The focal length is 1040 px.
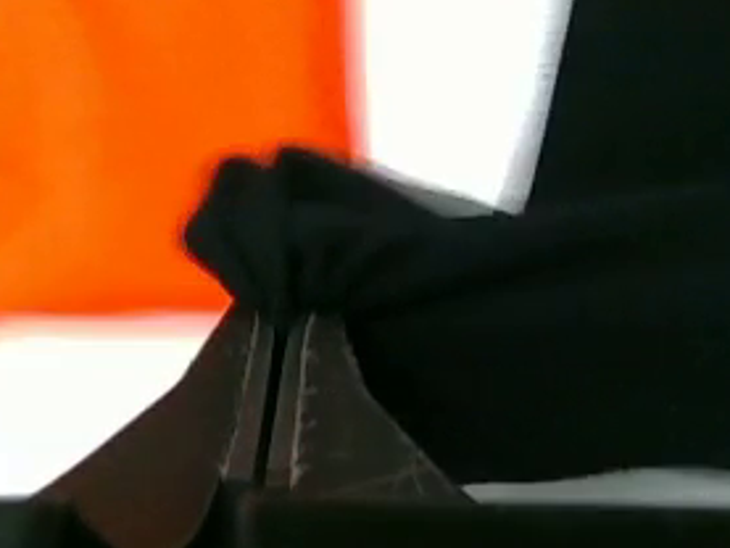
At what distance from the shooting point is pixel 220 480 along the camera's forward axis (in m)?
0.084

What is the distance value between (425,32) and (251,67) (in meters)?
0.067

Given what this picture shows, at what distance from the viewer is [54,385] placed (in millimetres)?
433

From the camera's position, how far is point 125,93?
0.386m

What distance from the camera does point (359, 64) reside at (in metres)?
0.394

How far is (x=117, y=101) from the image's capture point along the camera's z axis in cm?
38.7

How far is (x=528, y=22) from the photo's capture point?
37.9 centimetres

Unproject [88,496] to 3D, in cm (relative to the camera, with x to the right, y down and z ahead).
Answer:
(-2.1, 1.7, 7.8)

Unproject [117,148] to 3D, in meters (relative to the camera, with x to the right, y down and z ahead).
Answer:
(-0.094, -0.048, 0.388)

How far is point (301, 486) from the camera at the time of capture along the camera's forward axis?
83mm

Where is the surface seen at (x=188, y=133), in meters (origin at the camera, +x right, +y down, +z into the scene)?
(-0.066, -0.053, 0.383)

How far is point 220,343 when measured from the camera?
12.3 centimetres

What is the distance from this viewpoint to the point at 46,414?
0.434 m

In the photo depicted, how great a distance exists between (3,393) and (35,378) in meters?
0.017
